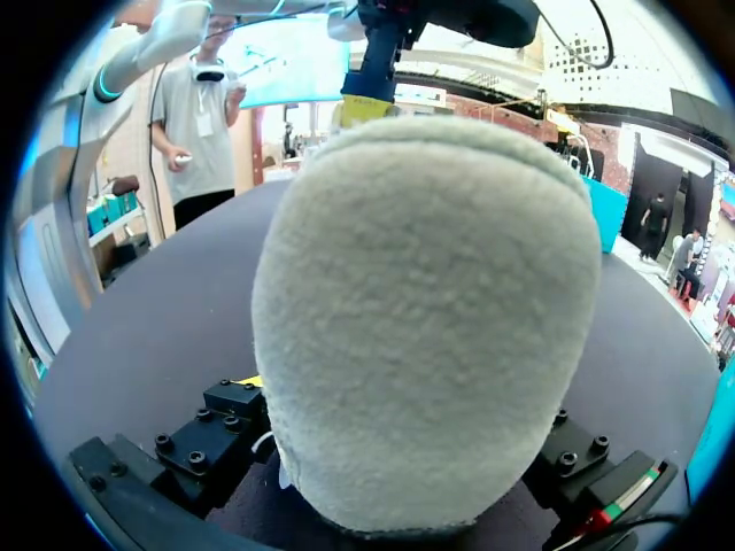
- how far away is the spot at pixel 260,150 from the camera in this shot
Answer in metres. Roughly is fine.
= 3.63
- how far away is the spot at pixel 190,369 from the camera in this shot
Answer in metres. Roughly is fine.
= 0.12
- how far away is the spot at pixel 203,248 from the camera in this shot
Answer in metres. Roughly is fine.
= 0.28
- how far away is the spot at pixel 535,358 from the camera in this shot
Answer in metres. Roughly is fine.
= 0.04
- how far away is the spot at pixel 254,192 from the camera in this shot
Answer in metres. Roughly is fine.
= 0.62
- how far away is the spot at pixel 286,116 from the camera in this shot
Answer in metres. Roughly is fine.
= 3.46
